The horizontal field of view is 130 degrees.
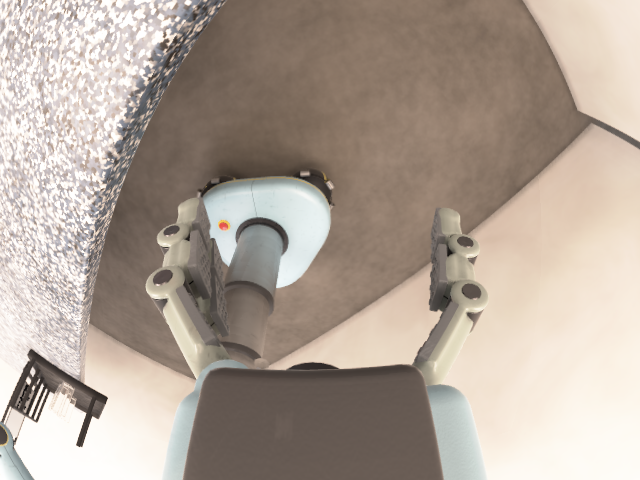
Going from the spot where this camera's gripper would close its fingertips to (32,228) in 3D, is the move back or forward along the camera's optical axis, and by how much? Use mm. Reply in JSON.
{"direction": "forward", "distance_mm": 105}

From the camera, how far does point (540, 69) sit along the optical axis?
0.79 m

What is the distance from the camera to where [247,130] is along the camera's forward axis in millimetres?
1018

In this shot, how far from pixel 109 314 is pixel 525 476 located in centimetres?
269.6

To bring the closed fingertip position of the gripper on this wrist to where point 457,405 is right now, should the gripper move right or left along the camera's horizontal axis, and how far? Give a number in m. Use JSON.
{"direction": "right", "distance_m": 0.027}

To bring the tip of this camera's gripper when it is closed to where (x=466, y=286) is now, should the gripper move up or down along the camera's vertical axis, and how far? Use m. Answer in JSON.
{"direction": "down", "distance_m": 0.024}

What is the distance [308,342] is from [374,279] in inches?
28.66

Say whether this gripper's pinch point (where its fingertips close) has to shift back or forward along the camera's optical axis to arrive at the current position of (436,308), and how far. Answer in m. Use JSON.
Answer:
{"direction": "back", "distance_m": 0.040}

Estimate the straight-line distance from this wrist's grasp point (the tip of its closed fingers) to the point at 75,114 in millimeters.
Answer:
257

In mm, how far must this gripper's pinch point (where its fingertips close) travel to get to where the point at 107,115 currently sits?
216

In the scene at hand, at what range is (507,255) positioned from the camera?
105.8cm

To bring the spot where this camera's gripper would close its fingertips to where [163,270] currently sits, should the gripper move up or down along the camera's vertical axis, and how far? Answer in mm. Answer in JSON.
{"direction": "down", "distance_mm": 18}

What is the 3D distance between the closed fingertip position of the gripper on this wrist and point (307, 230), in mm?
845

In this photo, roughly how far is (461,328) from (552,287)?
3.668 feet

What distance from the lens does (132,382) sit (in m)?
1.90

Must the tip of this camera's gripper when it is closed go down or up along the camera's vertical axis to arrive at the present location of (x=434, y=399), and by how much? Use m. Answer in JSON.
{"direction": "down", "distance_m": 0.040}

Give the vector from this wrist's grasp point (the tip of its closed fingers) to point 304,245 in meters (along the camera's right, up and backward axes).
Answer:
(-0.058, -0.027, -0.883)

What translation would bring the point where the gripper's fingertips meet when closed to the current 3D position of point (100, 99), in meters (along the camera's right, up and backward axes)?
(-0.192, 0.115, -0.026)

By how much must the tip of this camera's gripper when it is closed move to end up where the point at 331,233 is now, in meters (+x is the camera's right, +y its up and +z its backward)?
(0.053, 0.023, -1.171)

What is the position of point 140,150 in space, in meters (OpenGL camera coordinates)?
(-0.800, 0.399, -1.038)
